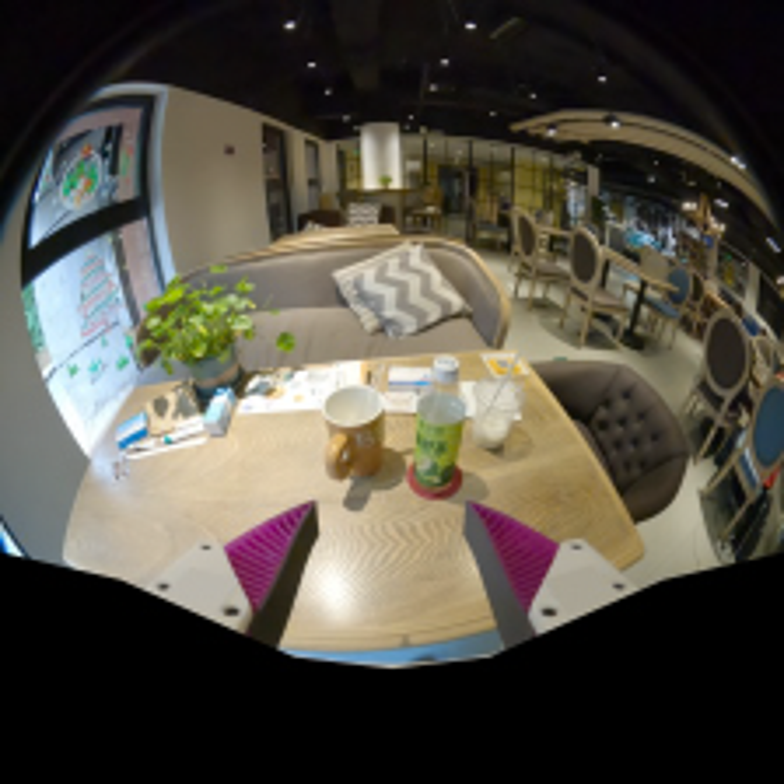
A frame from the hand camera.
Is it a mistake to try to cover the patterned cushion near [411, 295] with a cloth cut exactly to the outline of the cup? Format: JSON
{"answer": "yes"}
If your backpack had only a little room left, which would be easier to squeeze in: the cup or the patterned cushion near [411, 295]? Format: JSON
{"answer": "the cup"}
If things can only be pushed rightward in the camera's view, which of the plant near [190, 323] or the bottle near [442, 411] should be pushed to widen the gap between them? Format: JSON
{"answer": "the bottle"}
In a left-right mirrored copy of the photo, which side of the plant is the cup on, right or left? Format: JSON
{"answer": "left"}
